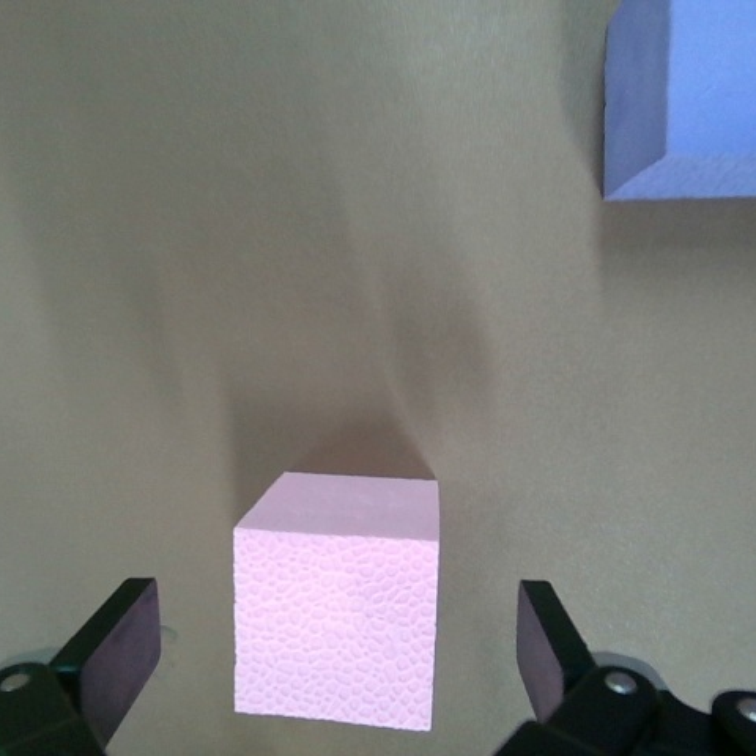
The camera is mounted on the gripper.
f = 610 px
<question>If the photo is flipped horizontally, on which side of the blue block at (741, 98) would the pink block at (334, 550) appear: right or left?</question>
<answer>Right.</answer>
<question>Pick the item nearer the photo's left edge: the pink block at (334, 550) or the blue block at (741, 98)?</question>
<answer>The pink block.</answer>
